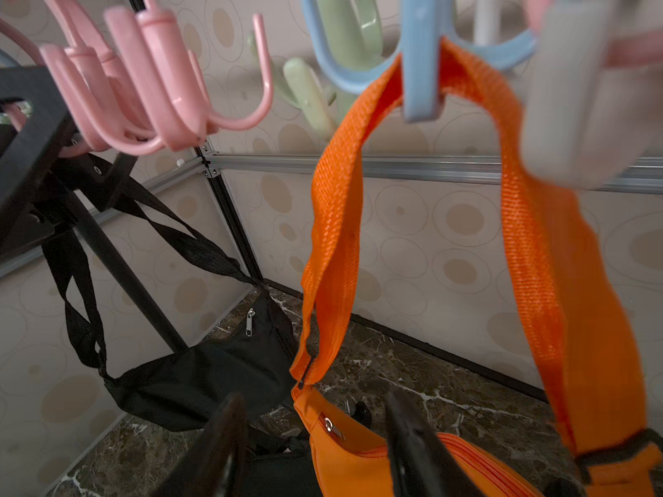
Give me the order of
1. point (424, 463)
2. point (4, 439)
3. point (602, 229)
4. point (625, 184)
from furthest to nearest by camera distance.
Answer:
1. point (4, 439)
2. point (602, 229)
3. point (625, 184)
4. point (424, 463)

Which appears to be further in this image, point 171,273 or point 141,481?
point 171,273

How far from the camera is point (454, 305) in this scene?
1.977ft

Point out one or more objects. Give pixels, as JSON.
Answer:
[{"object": "blue hook", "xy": [423, 85]}, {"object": "black sling bag", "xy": [199, 379]}]

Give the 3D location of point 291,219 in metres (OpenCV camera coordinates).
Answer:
(-0.109, -0.073, 0.737)

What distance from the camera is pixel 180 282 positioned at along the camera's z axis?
781 mm

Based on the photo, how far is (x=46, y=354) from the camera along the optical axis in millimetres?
559

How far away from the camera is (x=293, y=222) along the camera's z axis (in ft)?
2.422

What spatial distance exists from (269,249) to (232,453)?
82.5 centimetres

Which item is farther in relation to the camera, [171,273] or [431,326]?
[171,273]

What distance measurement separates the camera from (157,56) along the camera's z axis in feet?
0.297

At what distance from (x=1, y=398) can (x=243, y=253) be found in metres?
0.609

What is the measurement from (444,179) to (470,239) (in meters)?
0.127

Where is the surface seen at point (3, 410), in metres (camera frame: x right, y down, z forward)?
(-0.659, 0.302, 0.519)

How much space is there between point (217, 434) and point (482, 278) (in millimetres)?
553

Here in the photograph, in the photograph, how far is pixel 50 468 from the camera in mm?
601

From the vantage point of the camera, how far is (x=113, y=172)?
0.196m

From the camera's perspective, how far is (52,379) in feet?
1.891
